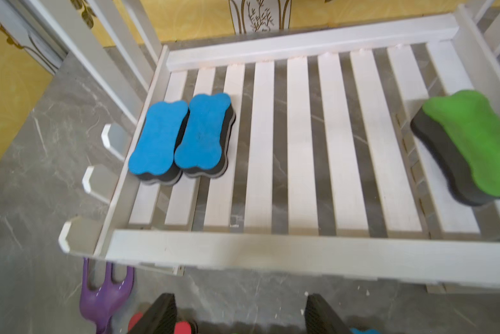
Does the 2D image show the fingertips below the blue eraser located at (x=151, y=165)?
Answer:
Yes
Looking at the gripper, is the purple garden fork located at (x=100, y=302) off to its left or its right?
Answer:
Left
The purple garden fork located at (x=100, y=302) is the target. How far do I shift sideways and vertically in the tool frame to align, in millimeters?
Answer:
175 millimeters left, then 162 millimeters down
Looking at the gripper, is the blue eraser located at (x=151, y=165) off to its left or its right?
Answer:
Left
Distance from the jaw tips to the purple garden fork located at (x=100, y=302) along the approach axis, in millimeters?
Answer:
119 millimeters
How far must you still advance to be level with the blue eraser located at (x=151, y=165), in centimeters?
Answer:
9.4 centimeters
